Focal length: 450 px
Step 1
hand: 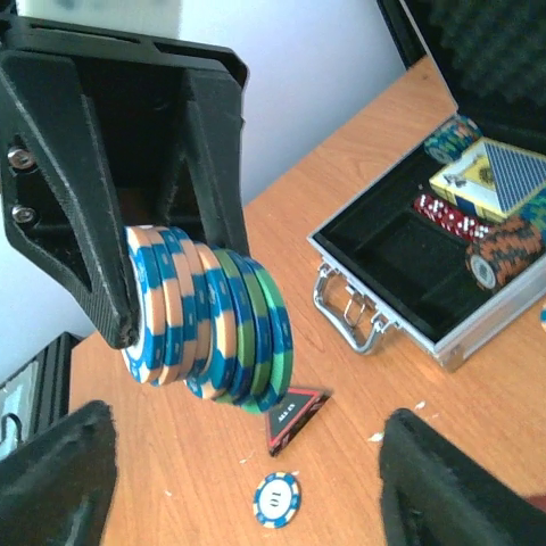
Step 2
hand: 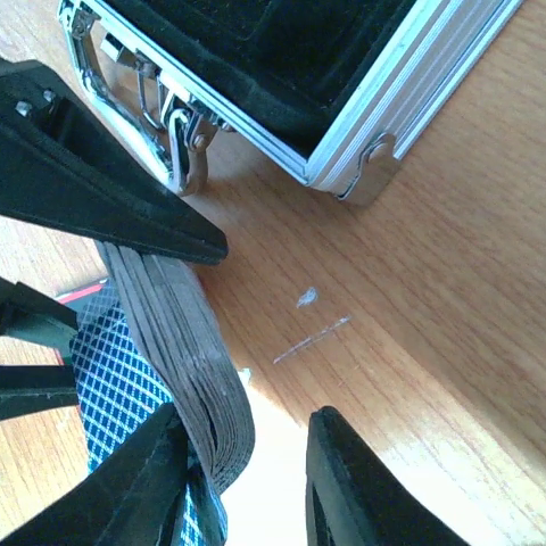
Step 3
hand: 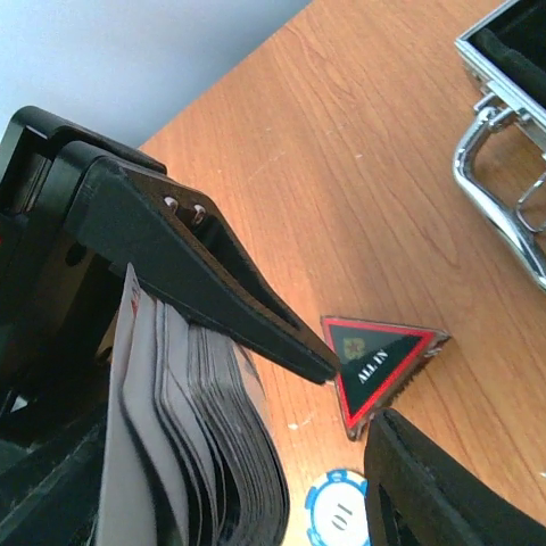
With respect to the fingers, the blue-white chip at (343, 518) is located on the right.
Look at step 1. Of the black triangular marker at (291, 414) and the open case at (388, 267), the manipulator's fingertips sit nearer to the black triangular marker.
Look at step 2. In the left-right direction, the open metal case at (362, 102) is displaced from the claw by 1 in right.
